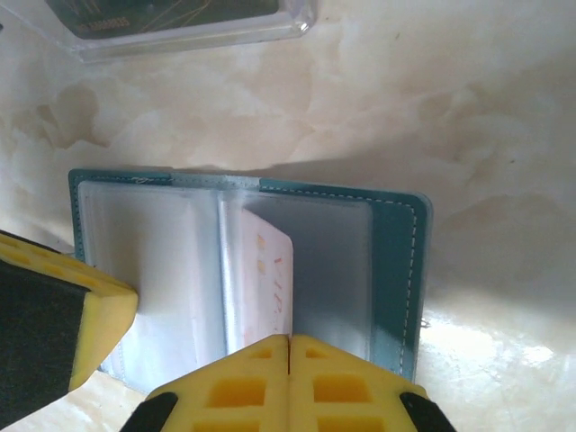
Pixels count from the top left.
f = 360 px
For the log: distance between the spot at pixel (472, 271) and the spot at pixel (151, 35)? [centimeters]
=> The distance is about 14.2 centimeters.
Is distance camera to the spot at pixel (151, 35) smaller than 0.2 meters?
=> Yes
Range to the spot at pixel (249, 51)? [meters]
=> Looks like 0.122 meters.
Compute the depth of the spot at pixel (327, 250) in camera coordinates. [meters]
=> Somewhere near 0.122 meters.
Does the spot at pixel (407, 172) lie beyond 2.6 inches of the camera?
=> Yes
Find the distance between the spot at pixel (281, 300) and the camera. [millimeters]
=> The spot at pixel (281, 300) sits about 118 millimeters away.
